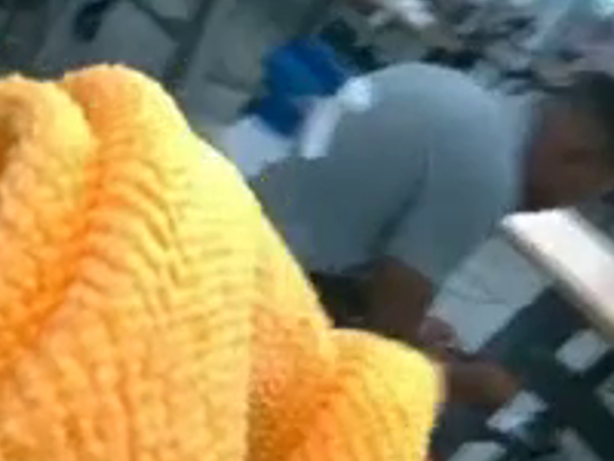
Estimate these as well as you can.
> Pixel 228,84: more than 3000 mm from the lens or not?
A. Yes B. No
A
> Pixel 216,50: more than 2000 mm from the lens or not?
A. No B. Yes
B
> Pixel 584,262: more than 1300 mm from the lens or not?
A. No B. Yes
B
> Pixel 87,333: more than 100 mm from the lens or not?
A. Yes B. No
B
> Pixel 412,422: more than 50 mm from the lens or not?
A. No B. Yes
B
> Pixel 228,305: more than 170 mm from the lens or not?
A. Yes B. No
B
